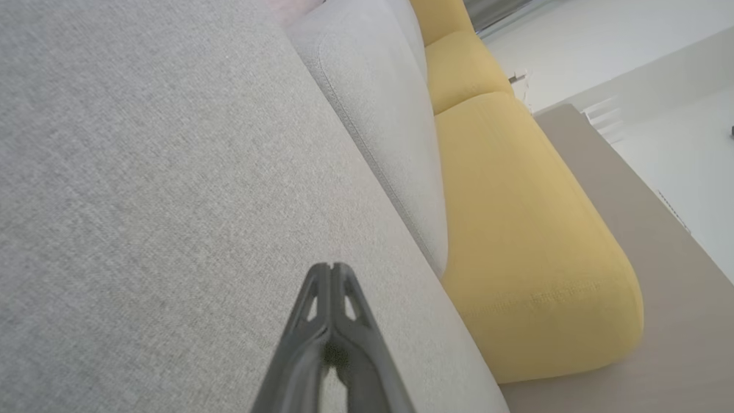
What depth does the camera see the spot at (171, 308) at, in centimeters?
about 14.2 centimeters
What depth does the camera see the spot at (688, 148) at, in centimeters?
about 160.5 centimeters
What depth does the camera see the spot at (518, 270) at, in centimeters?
about 78.6 centimeters
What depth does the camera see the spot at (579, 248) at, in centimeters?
about 77.7 centimeters
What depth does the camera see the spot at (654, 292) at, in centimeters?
about 93.0 centimeters
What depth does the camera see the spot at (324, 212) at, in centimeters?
about 28.3 centimeters
